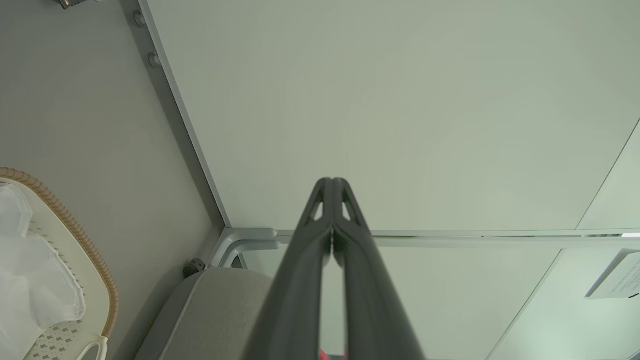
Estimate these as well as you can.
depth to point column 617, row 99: 54.4 centimeters.
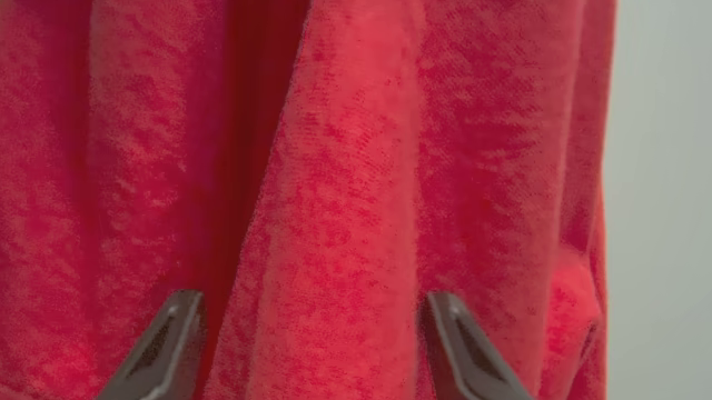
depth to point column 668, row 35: 55.8 centimeters.
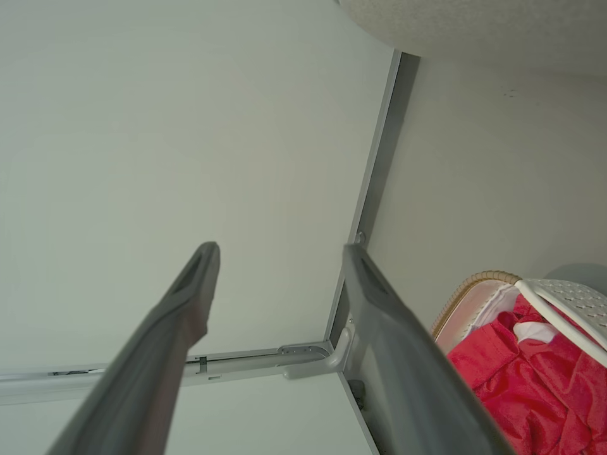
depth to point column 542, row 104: 46.8 centimeters.
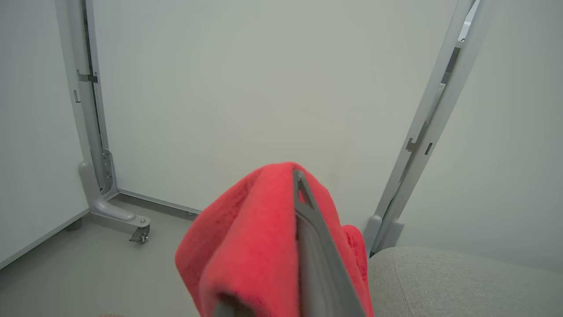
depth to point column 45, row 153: 53.5 centimeters.
